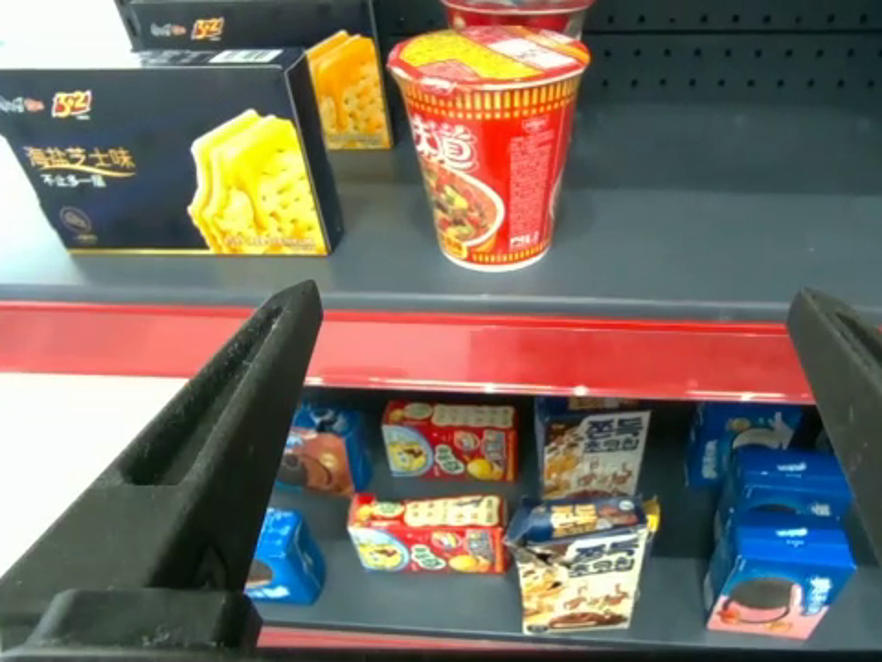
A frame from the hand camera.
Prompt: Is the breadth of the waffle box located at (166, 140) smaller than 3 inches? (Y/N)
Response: N

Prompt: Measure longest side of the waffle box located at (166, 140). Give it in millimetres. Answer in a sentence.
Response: From one end to the other, the waffle box located at (166, 140) is roughly 159 millimetres.

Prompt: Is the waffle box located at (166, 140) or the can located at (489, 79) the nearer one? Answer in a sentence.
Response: Checking the waffle box located at (166, 140) against the can located at (489, 79), the one with less depth is the can.

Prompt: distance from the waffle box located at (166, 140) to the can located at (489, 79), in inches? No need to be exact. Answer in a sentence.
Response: Between the waffle box located at (166, 140) and the can located at (489, 79), the distance is 7 inches.

